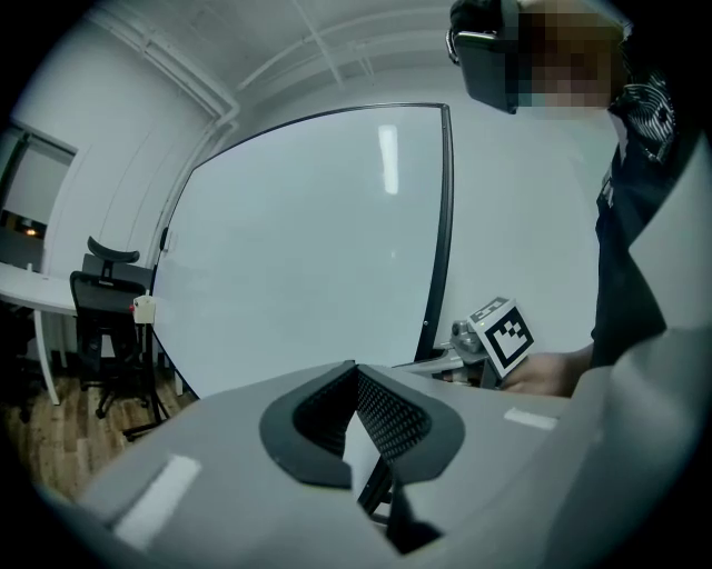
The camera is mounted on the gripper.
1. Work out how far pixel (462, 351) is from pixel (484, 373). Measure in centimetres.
4
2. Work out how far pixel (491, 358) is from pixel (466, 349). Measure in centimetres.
4
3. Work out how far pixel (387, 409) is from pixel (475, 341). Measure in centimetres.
16
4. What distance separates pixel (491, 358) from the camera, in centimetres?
14
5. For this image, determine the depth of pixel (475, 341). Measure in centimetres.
17
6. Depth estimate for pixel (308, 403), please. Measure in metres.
0.06
